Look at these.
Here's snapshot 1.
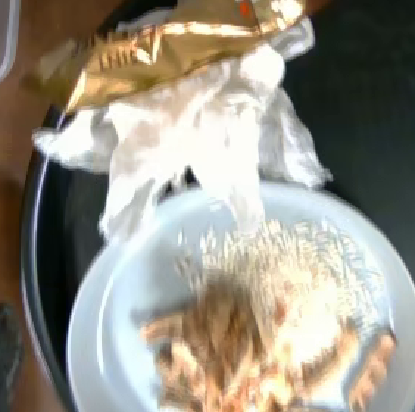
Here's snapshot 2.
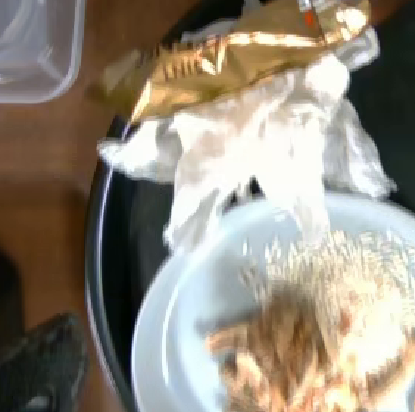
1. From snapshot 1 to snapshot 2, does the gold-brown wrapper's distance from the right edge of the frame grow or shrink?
shrink
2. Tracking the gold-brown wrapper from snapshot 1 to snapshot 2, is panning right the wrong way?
no
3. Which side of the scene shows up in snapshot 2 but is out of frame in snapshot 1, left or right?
left
